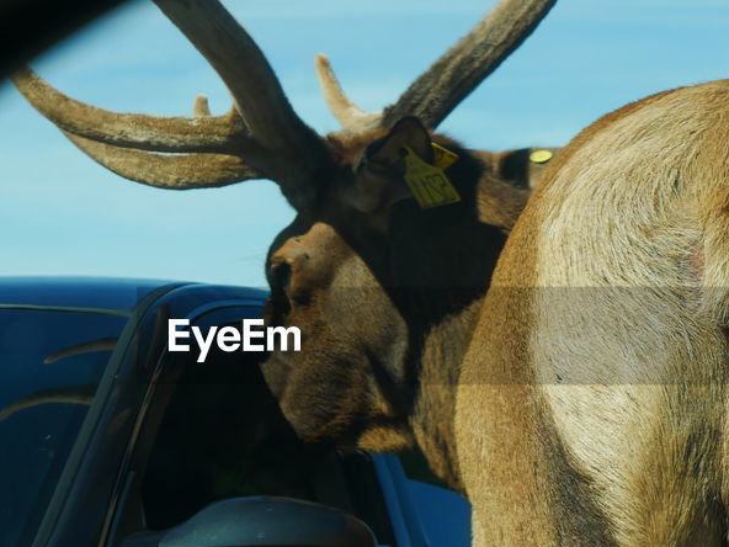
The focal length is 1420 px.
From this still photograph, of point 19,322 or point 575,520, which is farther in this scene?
point 19,322

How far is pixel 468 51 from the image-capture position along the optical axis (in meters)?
2.17

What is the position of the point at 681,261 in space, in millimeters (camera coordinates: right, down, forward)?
(472, -17, 2111)

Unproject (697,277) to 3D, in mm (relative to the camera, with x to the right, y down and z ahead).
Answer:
(492, 7, 2094)

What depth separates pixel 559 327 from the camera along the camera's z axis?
2.22 m

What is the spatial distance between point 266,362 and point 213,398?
138mm

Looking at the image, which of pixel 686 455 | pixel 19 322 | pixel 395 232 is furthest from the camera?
pixel 19 322

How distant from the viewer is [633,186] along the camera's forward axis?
7.19 ft

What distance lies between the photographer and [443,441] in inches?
111

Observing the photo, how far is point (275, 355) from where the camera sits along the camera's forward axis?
2801mm

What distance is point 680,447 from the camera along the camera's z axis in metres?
2.10

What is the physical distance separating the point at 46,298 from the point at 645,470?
5.02 feet

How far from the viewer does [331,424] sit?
2.88m

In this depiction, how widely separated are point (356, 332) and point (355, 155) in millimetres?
420

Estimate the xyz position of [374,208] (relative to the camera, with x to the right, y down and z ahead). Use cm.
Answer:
(2, -11, 247)

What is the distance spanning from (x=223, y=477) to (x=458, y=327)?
63 centimetres

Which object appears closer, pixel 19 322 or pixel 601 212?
pixel 601 212

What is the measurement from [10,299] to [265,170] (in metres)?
0.93

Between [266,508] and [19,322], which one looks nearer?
[266,508]

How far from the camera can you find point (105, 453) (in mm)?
2750

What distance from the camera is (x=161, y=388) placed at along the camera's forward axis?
2808 millimetres

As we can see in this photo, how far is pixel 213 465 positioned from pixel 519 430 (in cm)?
77

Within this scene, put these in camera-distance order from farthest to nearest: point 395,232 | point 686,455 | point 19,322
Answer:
point 19,322
point 395,232
point 686,455
